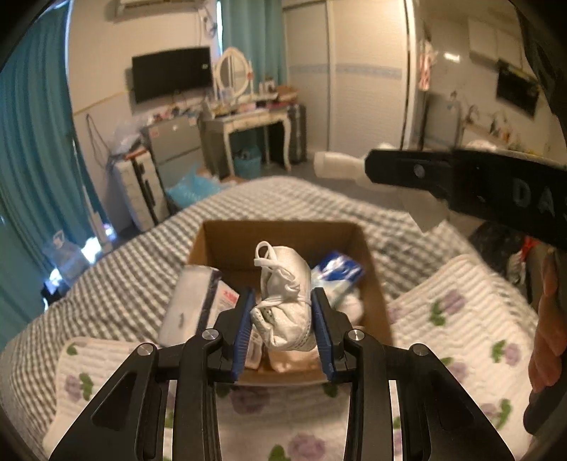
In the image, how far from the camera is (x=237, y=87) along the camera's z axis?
1.739m

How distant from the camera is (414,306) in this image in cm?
26.8

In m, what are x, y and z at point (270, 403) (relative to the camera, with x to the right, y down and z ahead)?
(-0.013, 0.189, 0.200)

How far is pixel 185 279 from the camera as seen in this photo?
0.166 meters

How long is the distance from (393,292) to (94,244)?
6.909 feet

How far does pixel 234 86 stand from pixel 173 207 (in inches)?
51.93

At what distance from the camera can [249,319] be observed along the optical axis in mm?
100

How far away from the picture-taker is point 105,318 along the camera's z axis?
0.237 meters

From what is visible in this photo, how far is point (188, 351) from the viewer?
64 mm

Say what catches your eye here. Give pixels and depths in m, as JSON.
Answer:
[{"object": "cardboard box", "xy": [279, 232], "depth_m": 0.286}]

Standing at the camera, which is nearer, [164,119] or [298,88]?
[164,119]

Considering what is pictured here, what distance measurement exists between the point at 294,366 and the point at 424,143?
318.9cm

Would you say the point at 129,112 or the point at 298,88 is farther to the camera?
the point at 298,88

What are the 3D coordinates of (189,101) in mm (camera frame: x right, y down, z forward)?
(-811, -1212, 1540)

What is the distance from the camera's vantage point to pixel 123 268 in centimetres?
32.3

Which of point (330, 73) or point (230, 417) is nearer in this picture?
point (230, 417)

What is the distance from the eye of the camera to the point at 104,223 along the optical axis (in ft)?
4.751

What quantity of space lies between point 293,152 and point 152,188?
1.492 m
